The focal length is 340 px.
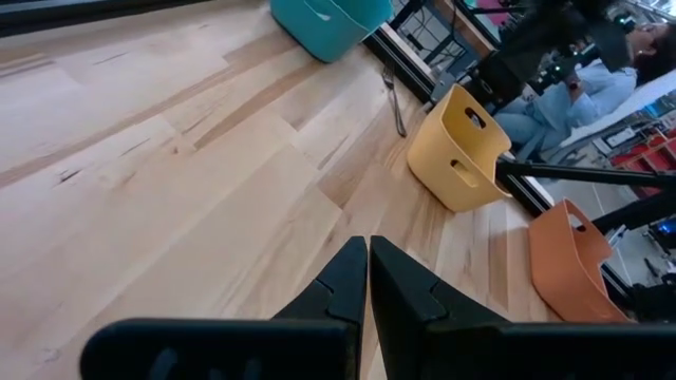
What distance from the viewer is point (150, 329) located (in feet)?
0.112

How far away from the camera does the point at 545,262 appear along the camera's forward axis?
1.738ft

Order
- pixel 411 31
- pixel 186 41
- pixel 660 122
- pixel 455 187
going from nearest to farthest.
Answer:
pixel 186 41
pixel 455 187
pixel 411 31
pixel 660 122

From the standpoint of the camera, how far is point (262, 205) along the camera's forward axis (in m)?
0.298

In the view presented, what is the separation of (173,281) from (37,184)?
0.099 metres

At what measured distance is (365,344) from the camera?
287 mm

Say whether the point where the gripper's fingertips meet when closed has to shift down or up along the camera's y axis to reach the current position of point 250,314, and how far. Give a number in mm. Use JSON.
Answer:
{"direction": "down", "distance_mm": 67}

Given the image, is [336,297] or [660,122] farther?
[660,122]

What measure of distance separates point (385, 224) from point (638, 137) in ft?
15.763

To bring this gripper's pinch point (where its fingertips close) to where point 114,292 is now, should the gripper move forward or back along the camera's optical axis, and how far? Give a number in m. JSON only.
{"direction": "forward", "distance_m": 0.089}

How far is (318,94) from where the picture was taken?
0.445m

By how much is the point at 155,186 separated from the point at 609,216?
0.763 m

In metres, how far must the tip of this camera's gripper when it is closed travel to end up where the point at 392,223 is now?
0.291

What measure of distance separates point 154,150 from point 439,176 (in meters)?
0.336

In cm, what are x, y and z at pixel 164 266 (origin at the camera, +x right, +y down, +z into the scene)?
(-11.5, 4.8, 22.3)

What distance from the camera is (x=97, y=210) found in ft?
0.709

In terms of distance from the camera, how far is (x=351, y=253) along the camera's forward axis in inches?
3.54

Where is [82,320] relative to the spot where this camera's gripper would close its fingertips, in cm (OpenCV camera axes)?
(-15.0, 5.0, 7.4)

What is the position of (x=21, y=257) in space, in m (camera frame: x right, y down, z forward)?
(-0.171, 0.034, 0.182)

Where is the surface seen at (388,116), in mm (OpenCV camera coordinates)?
(74, -118, 531)

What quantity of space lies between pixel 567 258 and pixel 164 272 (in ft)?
1.726

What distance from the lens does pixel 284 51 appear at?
0.448m

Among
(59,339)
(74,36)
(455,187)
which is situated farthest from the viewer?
(455,187)

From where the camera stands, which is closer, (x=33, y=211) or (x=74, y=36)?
(x=33, y=211)

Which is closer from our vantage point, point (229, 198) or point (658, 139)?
point (229, 198)

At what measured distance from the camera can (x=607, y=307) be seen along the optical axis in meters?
0.475

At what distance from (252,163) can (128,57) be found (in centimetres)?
13.8
